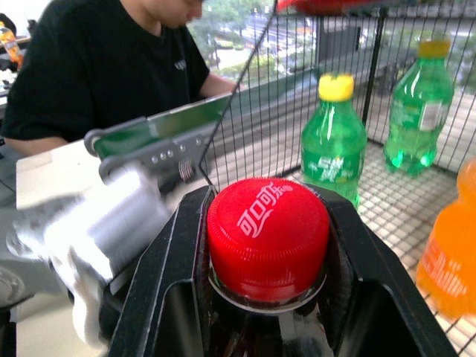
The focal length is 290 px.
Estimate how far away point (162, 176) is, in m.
0.398
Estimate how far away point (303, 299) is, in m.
0.069
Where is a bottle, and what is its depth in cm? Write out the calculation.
Pixel: (335, 135)
Edge pixels: (302, 134), (366, 142)
Apparent size = √((366 − 302)² + (142 − 134)²) = 64 px
Actual size ≈ 5.8 cm
Distance = focal length × actual size / apparent size = 290 × 5.8 / 64 = 26.3 cm
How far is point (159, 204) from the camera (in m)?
0.121
